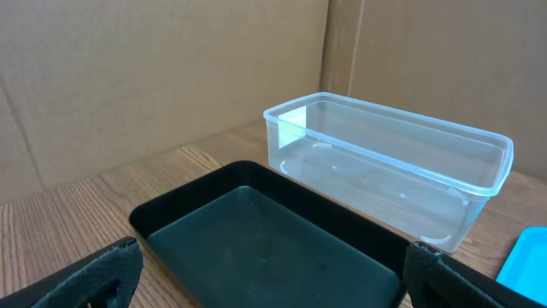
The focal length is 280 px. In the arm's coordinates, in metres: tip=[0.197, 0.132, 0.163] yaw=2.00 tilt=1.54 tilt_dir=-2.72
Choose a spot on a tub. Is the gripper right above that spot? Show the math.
Tub: at (385, 171)
Going straight down, the gripper lands: below the picture
Error right in the picture ≈ 0.138 m
Error up in the picture ≈ 0.214 m
Picture right, in the arm's axes = (cos(yaw), sin(yaw)) = (cos(2.00), sin(2.00)) = (-0.416, 0.909)
Picture up, in the arm's axes = (-sin(yaw), cos(yaw)) = (-0.909, -0.416)
Move = error right · picture right + error up · picture up = 0.138 · (-0.416, 0.909) + 0.214 · (-0.909, -0.416) = (-0.252, 0.036) m
New position = tip + move = (0.197, 0.132) + (-0.252, 0.036) = (-0.055, 0.168) m
Length of the move = √((-0.252)² + 0.036²) = 0.255 m
Lined up (within 0.02 m)? 0.255 ≥ 0.02, so no
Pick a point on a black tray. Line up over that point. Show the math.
Black tray: at (266, 239)
Going straight down, the gripper lands: below the picture
Error right in the picture ≈ 0.000 m
Error up in the picture ≈ 0.182 m
Picture right, in the arm's axes = (cos(yaw), sin(yaw)) = (cos(2.00), sin(2.00)) = (-0.416, 0.909)
Picture up, in the arm's axes = (-sin(yaw), cos(yaw)) = (-0.909, -0.416)
Move = error right · picture right + error up · picture up = 0.000 · (-0.416, 0.909) + 0.182 · (-0.909, -0.416) = (-0.165, -0.076) m
New position = tip + move = (0.197, 0.132) + (-0.165, -0.076) = (0.032, 0.056) m
Length of the move = √((-0.165)² + (-0.076)²) = 0.182 m
Lined up before moving (within 0.02 m)? 0.182 ≥ 0.02, so no
